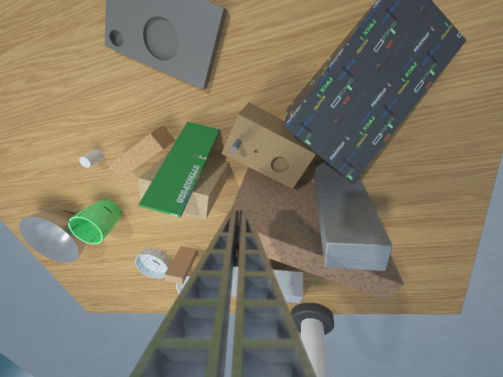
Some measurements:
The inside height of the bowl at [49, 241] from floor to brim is 5 centimeters.
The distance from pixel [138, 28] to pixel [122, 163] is 17 centimeters.
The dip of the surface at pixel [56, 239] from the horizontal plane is 56 deg.
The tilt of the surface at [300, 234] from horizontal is 90 deg.
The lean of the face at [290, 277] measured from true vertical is 31 deg.
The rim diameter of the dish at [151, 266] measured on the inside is 7 centimeters.
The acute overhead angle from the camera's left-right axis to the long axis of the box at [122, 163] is 33 deg.
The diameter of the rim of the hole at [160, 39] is 4 centimeters.
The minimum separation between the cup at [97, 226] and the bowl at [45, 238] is 2 centimeters.
